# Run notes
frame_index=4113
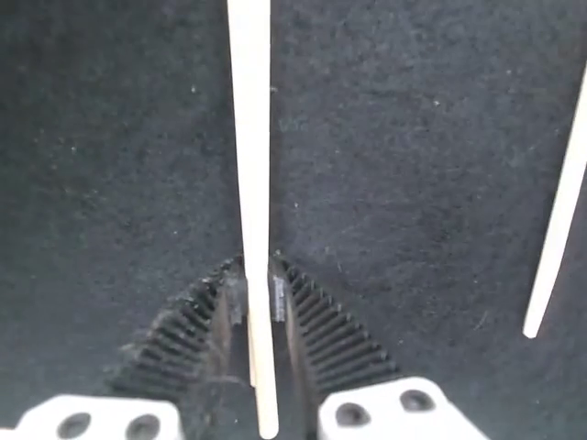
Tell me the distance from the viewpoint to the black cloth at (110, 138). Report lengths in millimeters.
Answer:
112 mm
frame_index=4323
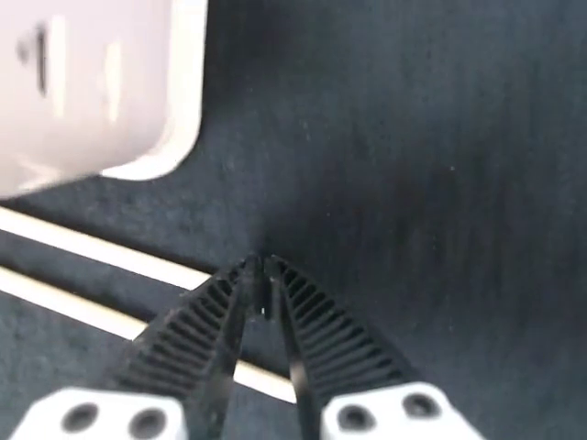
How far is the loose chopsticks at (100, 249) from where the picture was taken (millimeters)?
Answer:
130 mm
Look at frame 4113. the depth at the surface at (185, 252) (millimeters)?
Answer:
124 mm
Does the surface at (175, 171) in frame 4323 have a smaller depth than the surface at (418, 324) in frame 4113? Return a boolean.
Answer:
true
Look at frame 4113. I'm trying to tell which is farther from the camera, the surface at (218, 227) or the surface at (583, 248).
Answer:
the surface at (583, 248)
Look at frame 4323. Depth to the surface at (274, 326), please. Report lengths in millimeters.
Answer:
131 mm
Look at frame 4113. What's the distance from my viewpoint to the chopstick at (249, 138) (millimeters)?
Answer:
115 mm
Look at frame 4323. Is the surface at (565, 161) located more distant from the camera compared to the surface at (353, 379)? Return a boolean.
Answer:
true
